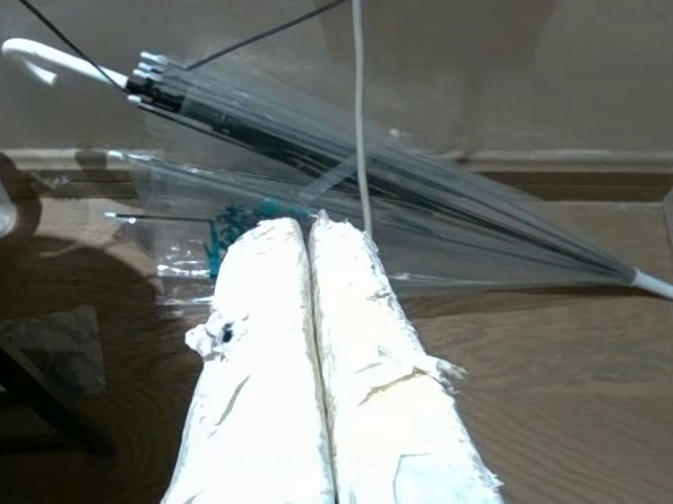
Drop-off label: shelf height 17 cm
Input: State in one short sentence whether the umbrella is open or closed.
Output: The umbrella is closed.
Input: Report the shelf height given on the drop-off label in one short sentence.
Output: The shelf height is 17 cm.
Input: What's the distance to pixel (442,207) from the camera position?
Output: 28.9 in
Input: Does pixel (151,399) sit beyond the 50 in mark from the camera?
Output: nope
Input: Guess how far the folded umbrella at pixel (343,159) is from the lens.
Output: 27.7 in
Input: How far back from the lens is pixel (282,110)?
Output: 27.0 in
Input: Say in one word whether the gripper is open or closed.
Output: Closed
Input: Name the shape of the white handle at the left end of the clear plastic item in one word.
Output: Hooked
